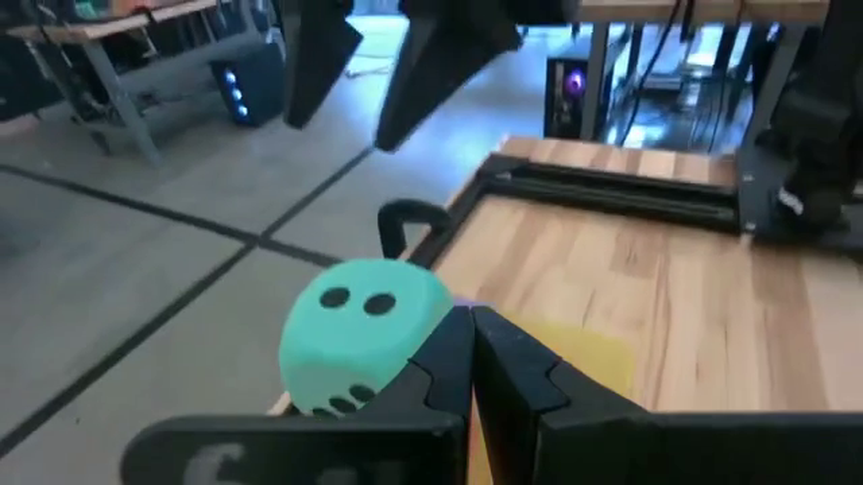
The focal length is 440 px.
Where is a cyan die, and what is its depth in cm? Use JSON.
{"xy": [370, 309], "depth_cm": 22.9}
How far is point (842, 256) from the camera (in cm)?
44.0
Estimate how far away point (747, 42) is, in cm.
241.7
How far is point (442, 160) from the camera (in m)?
2.568
